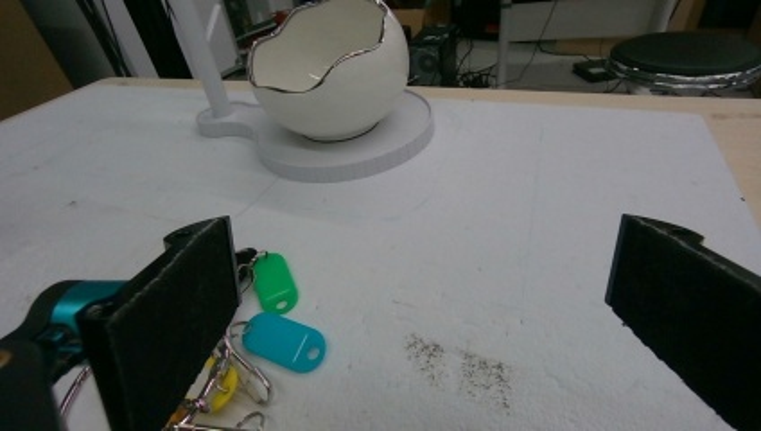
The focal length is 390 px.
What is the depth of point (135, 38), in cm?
137.2
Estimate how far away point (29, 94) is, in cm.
155.2
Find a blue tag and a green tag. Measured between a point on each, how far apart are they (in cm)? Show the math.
Blue tag: at (280, 340), depth ≈ 19.3 cm
Green tag: at (273, 282), depth ≈ 22.5 cm
Gap across the image ≈ 2.6 cm
Depth gap = 22.5 − 19.3 = 3.2 cm
Total distance = √(gap across the image² + depth gap²) = √(2.6² + 3.2²) = 4.1 cm
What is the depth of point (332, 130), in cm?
31.2
